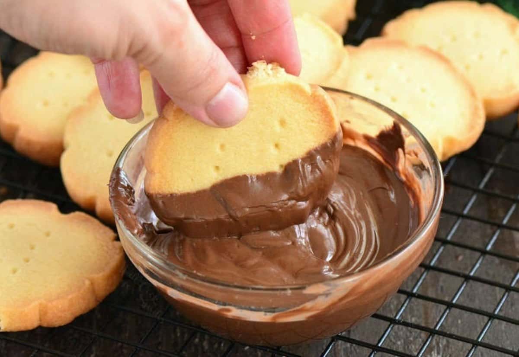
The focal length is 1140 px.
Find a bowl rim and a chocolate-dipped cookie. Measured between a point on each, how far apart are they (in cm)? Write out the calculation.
Bowl rim: pixel (392, 255), depth ≈ 33.5 cm
Chocolate-dipped cookie: pixel (246, 161), depth ≈ 35.1 cm
Gap in the image plane ≈ 5.1 cm
Depth gap = 35.1 - 33.5 = 1.6 cm
Distance = sqrt(gap in the image plane^2 + depth gap^2) = sqrt(5.1^2 + 1.6^2) = 5.3 cm
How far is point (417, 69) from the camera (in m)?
0.455
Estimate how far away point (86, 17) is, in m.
0.294
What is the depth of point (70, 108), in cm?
46.6
